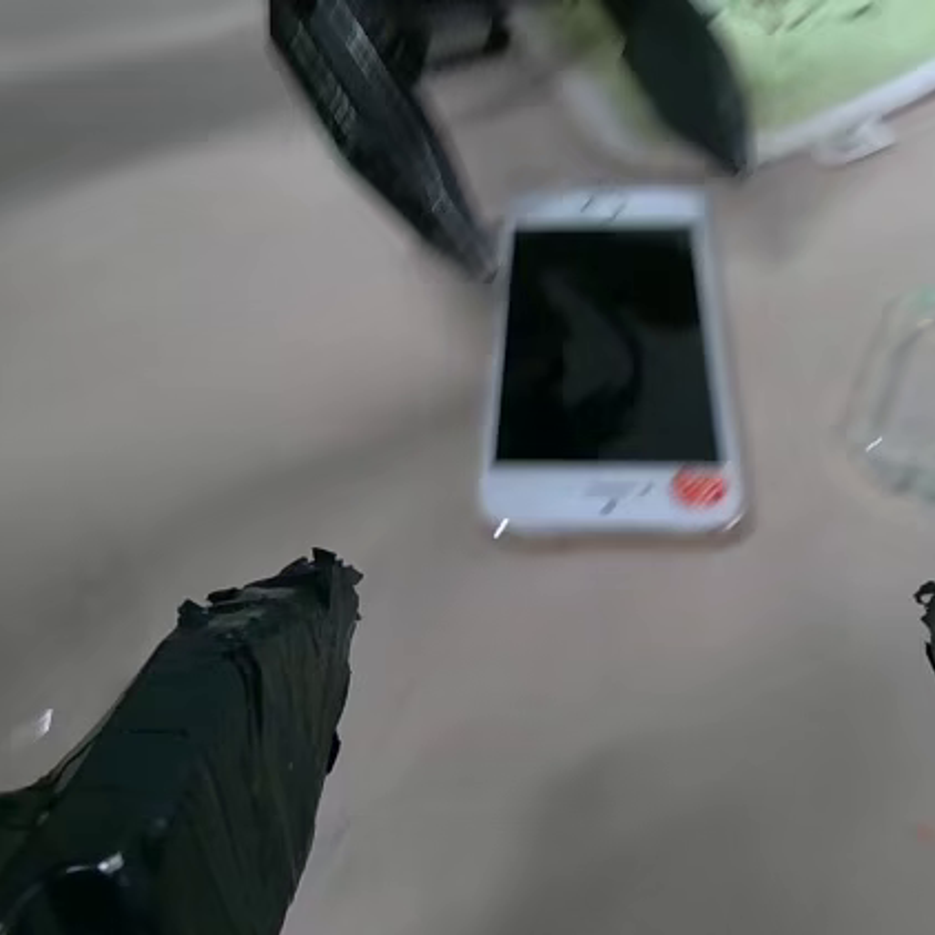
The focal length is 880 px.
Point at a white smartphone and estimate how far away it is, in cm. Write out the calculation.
Pixel: (610, 433)
Edge pixels: (495, 363), (726, 361)
Apparent size = √((726 − 495)² + (363 − 361)²) = 231 px
True size ≈ 5.4 cm
Depth = focal length × true size ÷ apparent size = 880 × 5.4 ÷ 231 = 20.6 cm
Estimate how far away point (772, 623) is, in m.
0.164
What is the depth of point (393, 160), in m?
0.172
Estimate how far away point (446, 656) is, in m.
0.163
